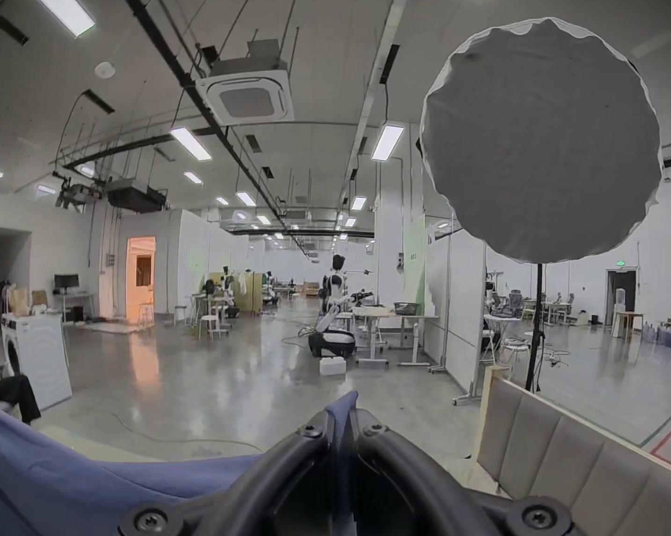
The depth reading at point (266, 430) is 1.77 m.
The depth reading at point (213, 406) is 2.07 m.
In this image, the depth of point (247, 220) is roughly 7.08 m.
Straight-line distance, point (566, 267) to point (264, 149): 9.48 m.
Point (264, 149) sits 6.60 m from the camera.
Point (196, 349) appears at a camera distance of 3.92 m.
